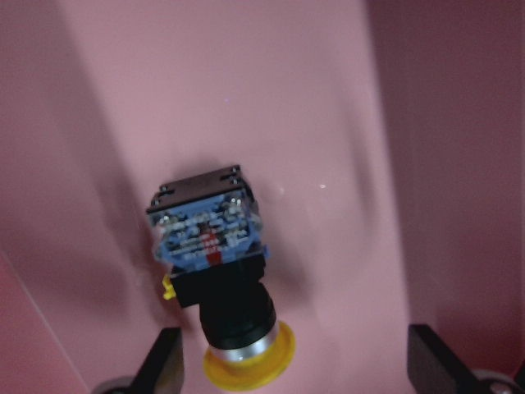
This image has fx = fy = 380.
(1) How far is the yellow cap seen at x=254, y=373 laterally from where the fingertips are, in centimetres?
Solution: left by 1.5
